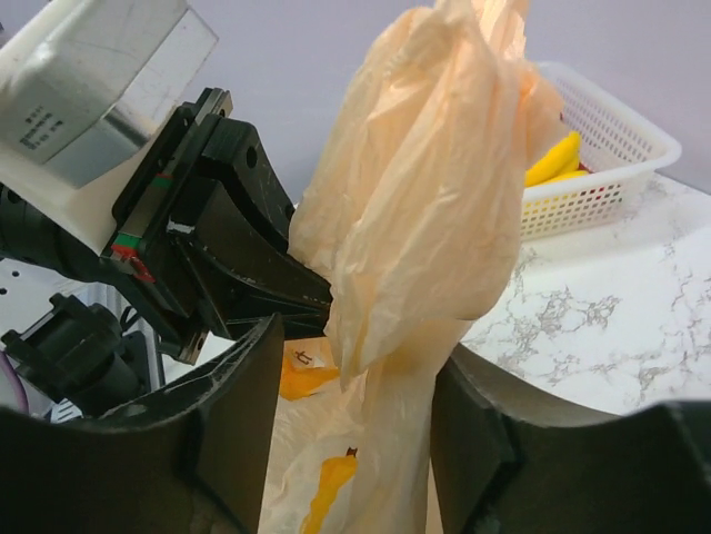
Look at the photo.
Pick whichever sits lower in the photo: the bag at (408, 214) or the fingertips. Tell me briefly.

The fingertips are lower in the photo.

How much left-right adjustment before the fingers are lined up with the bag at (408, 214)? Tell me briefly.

14 mm right.

